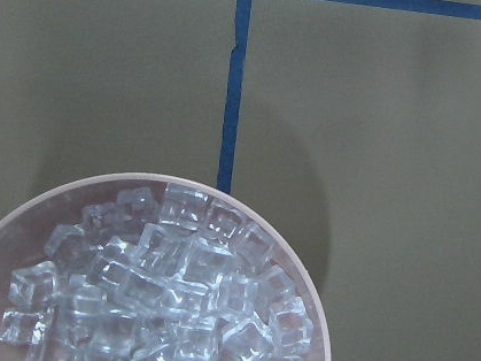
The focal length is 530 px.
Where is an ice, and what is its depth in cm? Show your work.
Position in the image: (35, 286)
Opposite edges: (33, 267), (33, 309)
Size in the image = 309 - 267 = 42 px
Actual size ≈ 2.5 cm
Distance = focal length * actual size / size in the image = 530 * 2.5 / 42 = 31.5 cm
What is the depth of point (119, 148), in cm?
36.2
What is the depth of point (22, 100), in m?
0.357
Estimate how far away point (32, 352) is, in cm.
31.7
